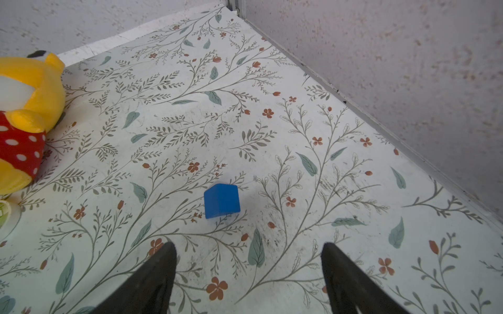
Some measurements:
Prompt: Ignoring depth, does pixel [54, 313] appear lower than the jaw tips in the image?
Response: Yes.

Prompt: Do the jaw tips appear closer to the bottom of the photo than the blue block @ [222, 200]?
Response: Yes.

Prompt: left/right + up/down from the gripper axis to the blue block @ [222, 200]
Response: Left: 3.0cm and down: 3.8cm.

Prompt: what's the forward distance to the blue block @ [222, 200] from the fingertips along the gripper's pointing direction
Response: 8.5cm.

